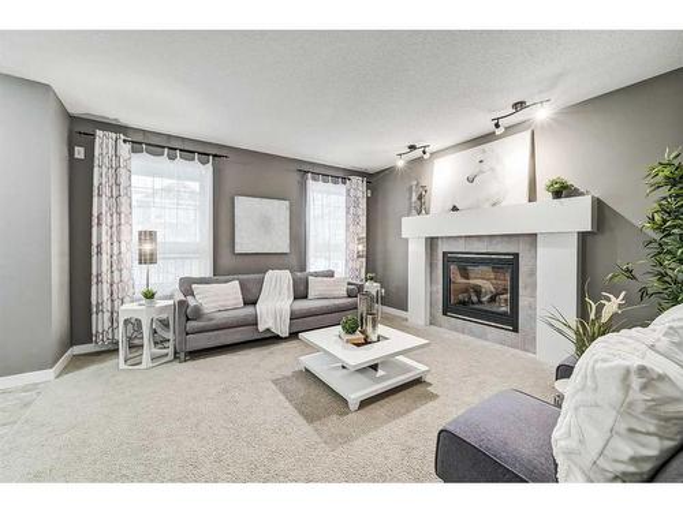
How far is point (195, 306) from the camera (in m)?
2.758
